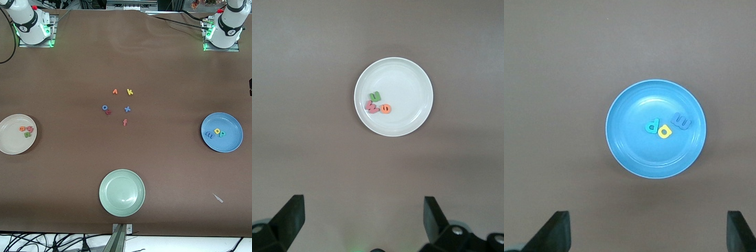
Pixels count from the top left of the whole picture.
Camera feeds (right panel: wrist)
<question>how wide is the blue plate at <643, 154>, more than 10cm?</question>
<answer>Yes.</answer>
